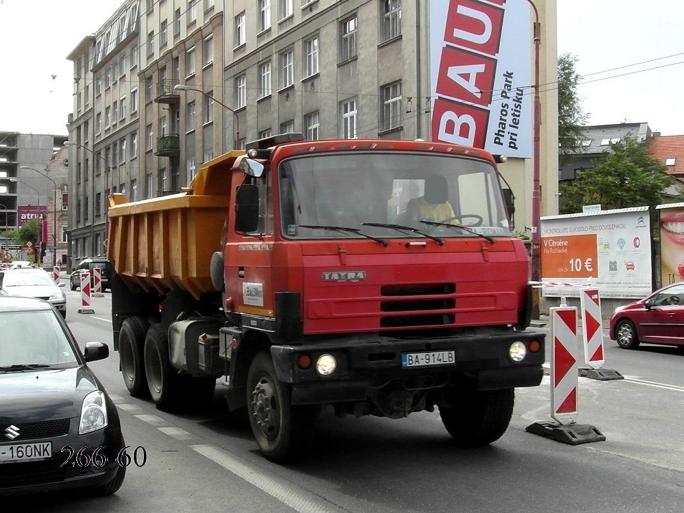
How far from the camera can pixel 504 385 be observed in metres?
6.84

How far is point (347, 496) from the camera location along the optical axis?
5984 mm

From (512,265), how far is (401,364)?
1.31 metres

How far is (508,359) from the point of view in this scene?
6850 millimetres

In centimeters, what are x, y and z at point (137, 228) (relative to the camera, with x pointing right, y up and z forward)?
(-252, 35, 1062)

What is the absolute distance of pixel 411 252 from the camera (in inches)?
261

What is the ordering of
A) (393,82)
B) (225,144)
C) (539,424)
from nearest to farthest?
1. (539,424)
2. (393,82)
3. (225,144)

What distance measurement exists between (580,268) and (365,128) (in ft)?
35.7

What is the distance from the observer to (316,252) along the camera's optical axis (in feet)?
21.2

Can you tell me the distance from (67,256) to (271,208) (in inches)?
2980

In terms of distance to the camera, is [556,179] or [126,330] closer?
[126,330]

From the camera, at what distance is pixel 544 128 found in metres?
36.0

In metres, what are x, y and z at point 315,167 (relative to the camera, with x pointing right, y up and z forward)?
(-0.21, 0.69, 6.75)

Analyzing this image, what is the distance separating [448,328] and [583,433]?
6.93 feet

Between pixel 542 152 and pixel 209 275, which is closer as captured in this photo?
pixel 209 275

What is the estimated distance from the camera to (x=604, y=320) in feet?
82.4

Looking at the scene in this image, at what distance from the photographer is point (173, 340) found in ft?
30.7

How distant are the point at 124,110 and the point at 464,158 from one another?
63062 millimetres

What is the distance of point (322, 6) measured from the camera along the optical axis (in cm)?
3575

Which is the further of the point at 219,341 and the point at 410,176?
the point at 219,341

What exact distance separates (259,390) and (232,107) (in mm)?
39659

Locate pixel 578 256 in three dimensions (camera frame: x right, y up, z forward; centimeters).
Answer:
(707, 0, 2572)

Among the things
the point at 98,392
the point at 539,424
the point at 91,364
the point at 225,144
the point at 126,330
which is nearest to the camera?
the point at 98,392
